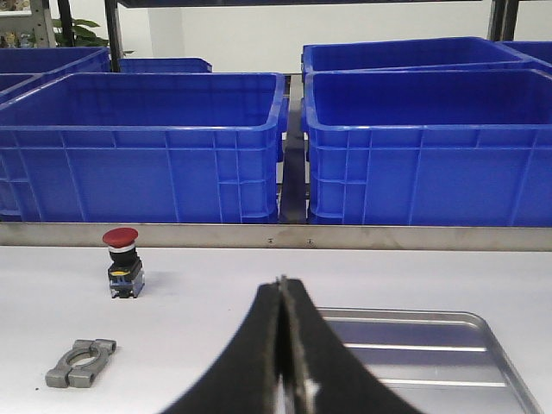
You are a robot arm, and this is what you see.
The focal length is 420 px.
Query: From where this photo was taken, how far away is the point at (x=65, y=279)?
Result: 53.8 centimetres
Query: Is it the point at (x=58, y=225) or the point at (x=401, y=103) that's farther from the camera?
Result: the point at (x=401, y=103)
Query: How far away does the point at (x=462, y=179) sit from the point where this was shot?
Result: 55.8 centimetres
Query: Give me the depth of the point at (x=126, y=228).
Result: 49.8 centimetres
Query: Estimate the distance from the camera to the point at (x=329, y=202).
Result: 58.8 centimetres
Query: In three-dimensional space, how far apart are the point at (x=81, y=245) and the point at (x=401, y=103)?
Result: 61.2 centimetres
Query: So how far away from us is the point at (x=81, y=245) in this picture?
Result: 63.1 centimetres
